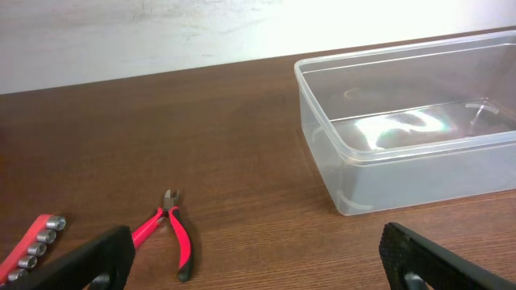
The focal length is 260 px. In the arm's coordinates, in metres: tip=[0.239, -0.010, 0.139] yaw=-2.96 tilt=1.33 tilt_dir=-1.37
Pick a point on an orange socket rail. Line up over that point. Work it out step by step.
Orange socket rail: pixel (30, 246)
Going straight down, the gripper lands: below the image
Error right in the image ≈ -0.234 m
Error up in the image ≈ 0.081 m
Image right, in the arm's axes = (cos(yaw), sin(yaw)) = (cos(-2.96), sin(-2.96)) = (-0.984, -0.181)
Image up, in the arm's axes = (-sin(yaw), cos(yaw)) = (0.181, -0.984)
Move = error right × image right + error up × image up = -0.234 × (-0.984, -0.181) + 0.081 × (0.181, -0.984) = (0.245, -0.037) m
New position = tip + move = (0.239, -0.010) + (0.245, -0.037) = (0.484, -0.047) m
Length of the move = √(0.245² + (-0.037)²) = 0.248 m
Lined up to begin with (within 0.02 m)? 0.248 ≥ 0.02, so no
